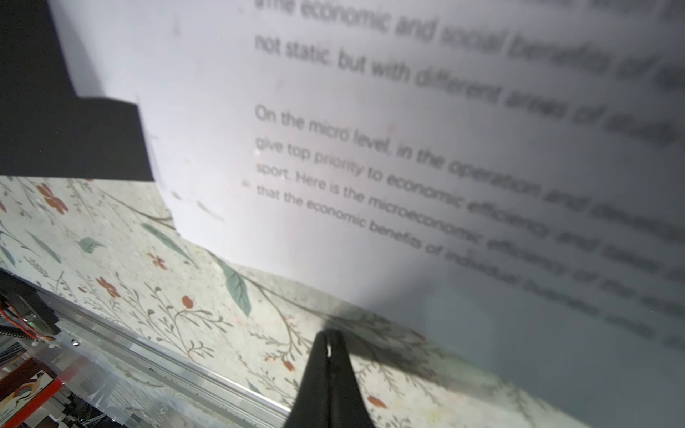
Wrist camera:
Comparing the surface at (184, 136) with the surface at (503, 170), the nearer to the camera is the surface at (503, 170).
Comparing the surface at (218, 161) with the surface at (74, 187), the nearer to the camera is the surface at (218, 161).
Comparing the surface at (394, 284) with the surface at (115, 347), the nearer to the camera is the surface at (394, 284).
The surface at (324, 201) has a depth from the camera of 64 mm.
